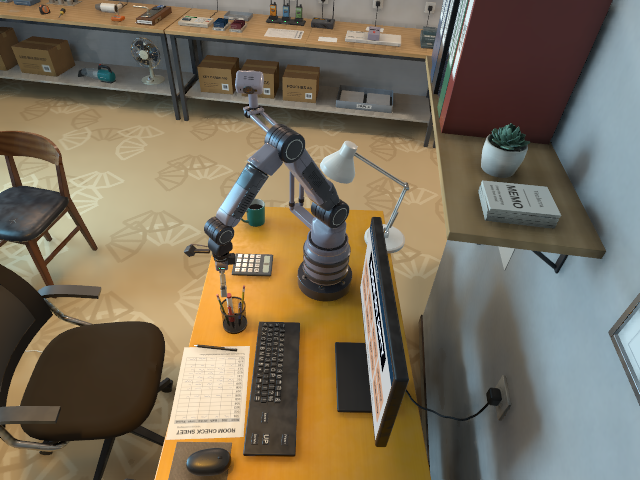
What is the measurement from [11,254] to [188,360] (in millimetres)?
1994

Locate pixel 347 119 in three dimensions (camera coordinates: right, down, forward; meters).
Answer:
(0.264, -1.157, 4.241)

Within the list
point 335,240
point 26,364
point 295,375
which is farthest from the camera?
point 26,364

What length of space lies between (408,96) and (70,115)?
3130 mm

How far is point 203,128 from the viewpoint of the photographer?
3978mm

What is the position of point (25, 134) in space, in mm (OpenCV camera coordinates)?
(-1532, -549, 2298)

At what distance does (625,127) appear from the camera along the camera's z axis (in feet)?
2.477

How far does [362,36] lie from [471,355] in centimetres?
287.2

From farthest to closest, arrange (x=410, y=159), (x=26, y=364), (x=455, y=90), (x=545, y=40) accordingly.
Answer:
1. (x=410, y=159)
2. (x=26, y=364)
3. (x=455, y=90)
4. (x=545, y=40)

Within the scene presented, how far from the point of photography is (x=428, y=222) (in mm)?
3127

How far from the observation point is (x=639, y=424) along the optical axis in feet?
2.070

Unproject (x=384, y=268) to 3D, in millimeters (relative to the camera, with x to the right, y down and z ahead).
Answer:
(165, 73, 1130)

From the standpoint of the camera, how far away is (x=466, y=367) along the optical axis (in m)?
1.492

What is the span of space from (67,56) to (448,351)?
4.410 metres

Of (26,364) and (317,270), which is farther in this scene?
(26,364)

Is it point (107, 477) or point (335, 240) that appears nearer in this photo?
point (335, 240)

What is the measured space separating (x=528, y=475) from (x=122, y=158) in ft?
11.494

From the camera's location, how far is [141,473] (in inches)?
71.48

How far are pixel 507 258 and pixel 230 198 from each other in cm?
77.4

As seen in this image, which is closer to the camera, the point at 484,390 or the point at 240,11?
the point at 484,390

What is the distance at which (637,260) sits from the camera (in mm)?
680

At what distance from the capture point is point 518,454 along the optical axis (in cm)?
101.0

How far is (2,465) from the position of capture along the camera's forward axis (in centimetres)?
181.3
